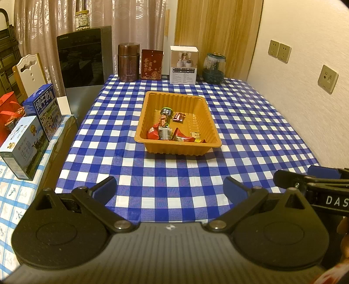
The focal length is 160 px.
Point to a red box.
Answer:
[152,64]

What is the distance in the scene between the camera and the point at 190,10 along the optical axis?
2.157 feet

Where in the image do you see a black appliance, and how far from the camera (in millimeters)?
(85,57), 820 millimeters

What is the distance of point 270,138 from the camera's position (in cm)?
52.3

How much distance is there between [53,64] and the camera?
57.42 inches

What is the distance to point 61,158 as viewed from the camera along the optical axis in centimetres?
85.4

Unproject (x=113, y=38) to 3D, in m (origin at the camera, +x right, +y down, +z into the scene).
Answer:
(-0.591, -1.045, 1.411)

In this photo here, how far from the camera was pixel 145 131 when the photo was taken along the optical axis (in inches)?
17.27

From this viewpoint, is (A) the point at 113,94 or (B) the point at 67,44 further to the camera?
(B) the point at 67,44

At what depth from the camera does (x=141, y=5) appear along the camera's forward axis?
1.187m

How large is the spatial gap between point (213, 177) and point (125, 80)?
0.654 meters

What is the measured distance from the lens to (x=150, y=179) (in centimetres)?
37.0

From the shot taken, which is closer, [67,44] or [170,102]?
[170,102]

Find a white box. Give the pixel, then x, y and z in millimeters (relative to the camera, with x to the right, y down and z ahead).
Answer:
(184, 65), at (71, -357, 742)

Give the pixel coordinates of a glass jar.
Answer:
(213, 67)

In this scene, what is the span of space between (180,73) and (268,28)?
0.603 m

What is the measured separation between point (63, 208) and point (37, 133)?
0.891 metres

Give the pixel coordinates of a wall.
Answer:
(301, 66)

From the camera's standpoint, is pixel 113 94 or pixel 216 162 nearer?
pixel 216 162

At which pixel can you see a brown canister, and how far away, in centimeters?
[129, 62], 72.9 centimeters

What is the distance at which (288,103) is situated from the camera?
24.17 inches

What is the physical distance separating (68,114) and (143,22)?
113.9 centimetres

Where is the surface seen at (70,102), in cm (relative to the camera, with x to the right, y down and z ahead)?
(-72.4, -26.3, 100.5)
